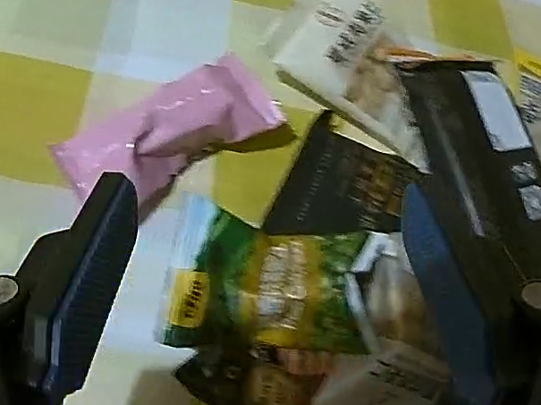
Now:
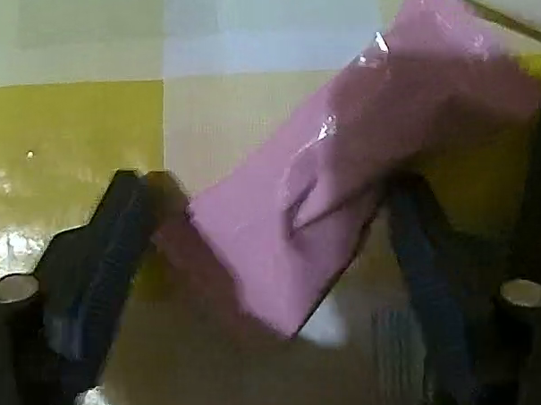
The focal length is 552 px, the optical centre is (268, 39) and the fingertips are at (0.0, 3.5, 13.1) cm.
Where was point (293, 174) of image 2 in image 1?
[142, 123]
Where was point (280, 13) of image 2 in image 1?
[165, 51]
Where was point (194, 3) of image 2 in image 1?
[119, 36]
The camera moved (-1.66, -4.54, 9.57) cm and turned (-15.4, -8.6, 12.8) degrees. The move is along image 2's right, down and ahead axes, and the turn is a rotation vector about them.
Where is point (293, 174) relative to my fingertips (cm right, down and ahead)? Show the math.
Match in image 1: (142, 123)
Lens distortion: small
With the camera's turn undone = (142, 123) rotated by (15.4, 8.6, -12.8) degrees = (232, -10)
Parallax in y = -10 - 174 = -184 px
Pixels from centre = -10 - 39 = -49 px
Depth = (focal length · move down - pixels from centre · move ahead) / parallax = (552 · (-4.54) - (-49) · 9.57) / (-184) = (-2506.08 - (-468.93)) / (-184) = -2037.15 / (-184) = 11.1 cm
Right of the camera = (x - centre x) · depth / focal length = (293 - 268) · 11.1 / 552 = 0.5 cm
Down from the camera = (y - centre y) · depth / focal length = (174 - 39) · 11.1 / 552 = 2.7 cm
Offset = (right, down, depth) - fingertips = (0.5, 2.7, 11.1) - (0.0, 3.5, 13.1) = (0.5, -0.8, -2.0) cm
Between the fingers? maybe
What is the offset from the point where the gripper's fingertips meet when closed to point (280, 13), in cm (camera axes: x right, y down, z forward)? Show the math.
Match in image 1: (165, 51)
Lens distortion: small
With the camera's turn undone = (165, 51) rotated by (15.4, 8.6, -12.8) degrees = (236, -84)
Parallax in y = -84 - 13 = -97 px
Pixels from centre = -84 - 39 = -123 px
Depth = (focal length · move down - pixels from centre · move ahead) / parallax = (552 · (-4.54) - (-123) · 9.57) / (-97) = (-2506.08 - (-1177.11)) / (-97) = -1328.97 / (-97) = 13.7 cm
Right of the camera = (x - centre x) · depth / focal length = (280 - 268) · 13.7 / 552 = 0.3 cm
Down from the camera = (y - centre y) · depth / focal length = (13 - 39) · 13.7 / 552 = -0.6 cm
Offset = (right, down, depth) - fingertips = (0.3, -0.6, 13.7) - (0.0, 3.5, 13.1) = (0.3, -4.1, 0.6) cm
Between the fingers? no
